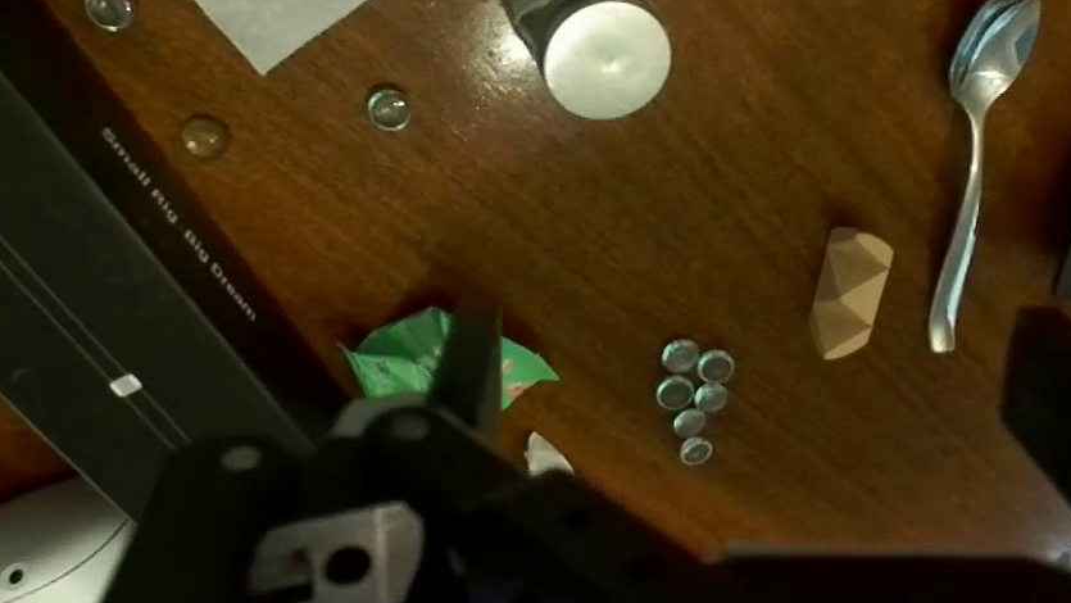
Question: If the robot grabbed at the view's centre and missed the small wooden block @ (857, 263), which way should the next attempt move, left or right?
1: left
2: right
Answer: 2

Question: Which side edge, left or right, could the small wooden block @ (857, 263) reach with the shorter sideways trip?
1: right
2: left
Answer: 1

